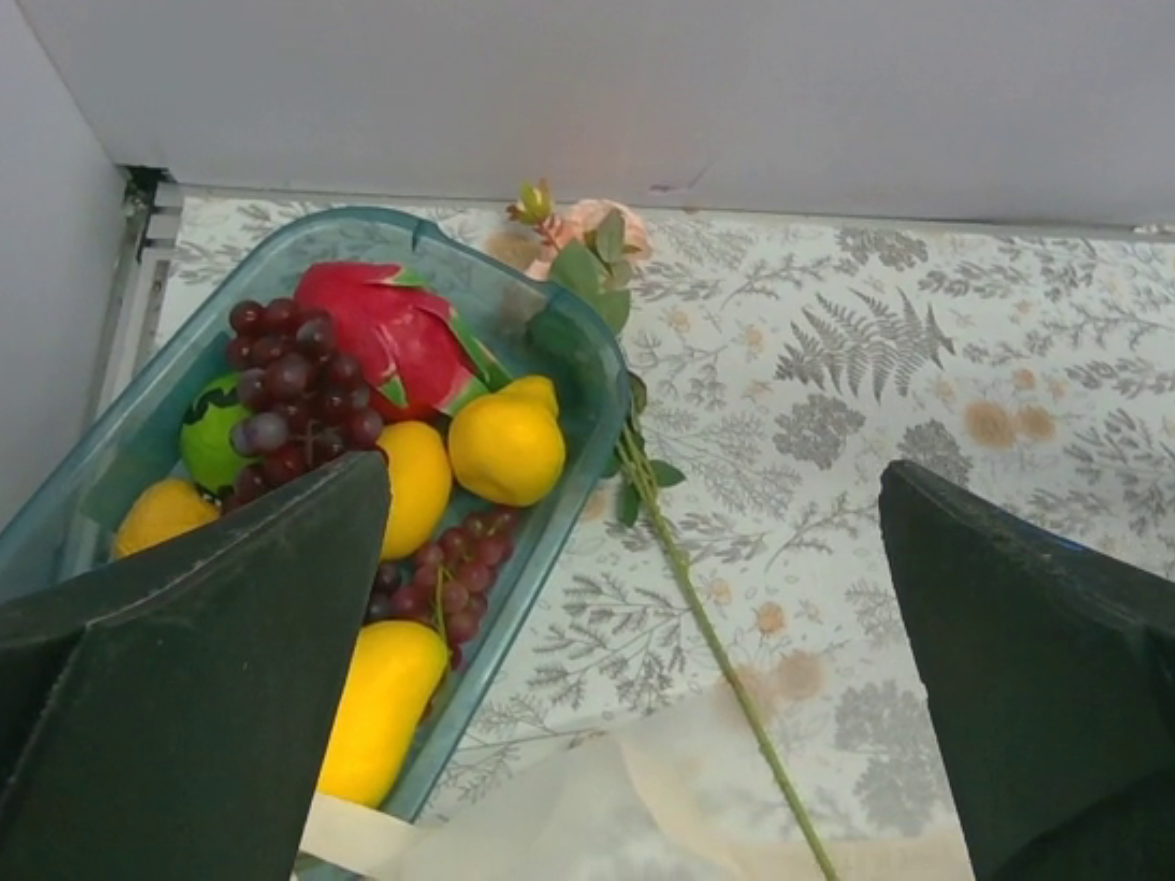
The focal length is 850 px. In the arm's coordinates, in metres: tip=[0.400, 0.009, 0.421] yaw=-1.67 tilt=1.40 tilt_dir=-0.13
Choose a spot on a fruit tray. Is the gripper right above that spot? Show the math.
Fruit tray: at (542, 331)
Going straight down, the gripper lands at: (509, 736)
Gap right in the image ~ 0.000 m
Gap up in the image ~ 0.237 m
Image right, in the arm's axes = (cos(yaw), sin(yaw)) = (cos(-1.67), sin(-1.67)) = (-0.099, -0.995)
Image up, in the arm's axes = (-sin(yaw), cos(yaw)) = (0.995, -0.099)
Move = gap right * image right + gap up * image up = 0.000 * (-0.099, -0.995) + 0.237 * (0.995, -0.099) = (0.236, -0.023) m
Goal = tip + move = (0.400, 0.009) + (0.236, -0.023) = (0.636, -0.014) m
Distance to move = sqrt(0.236**2 + (-0.023)**2) = 0.237 m
Lined up (within 0.02 m)? 0.237 >= 0.02, so no
